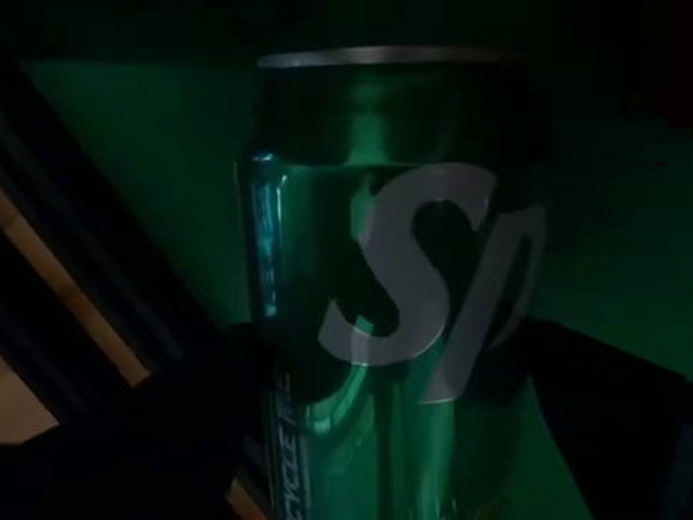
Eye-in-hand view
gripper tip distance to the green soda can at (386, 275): 32 mm
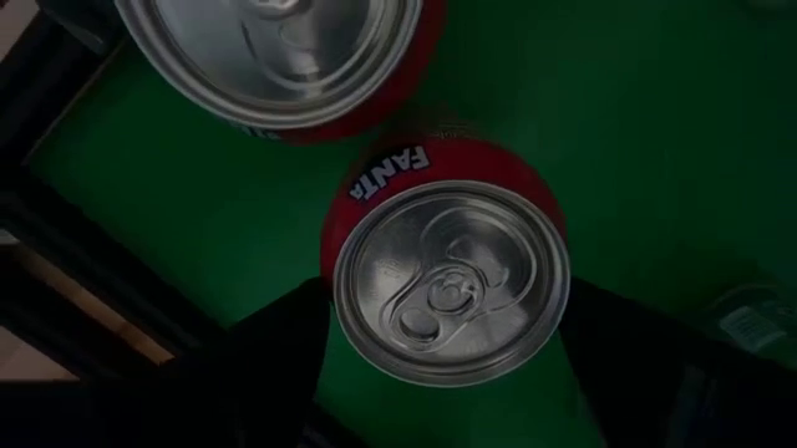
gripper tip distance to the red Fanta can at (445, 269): 20 mm
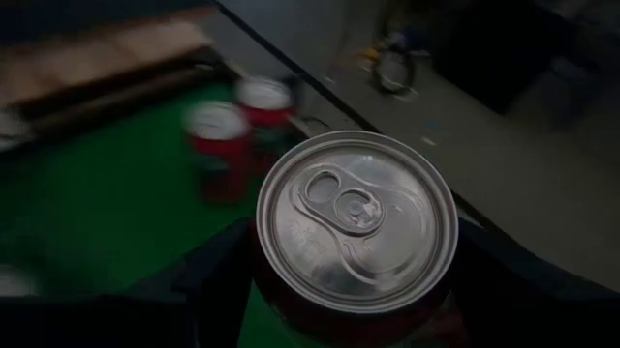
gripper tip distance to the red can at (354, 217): 25 mm
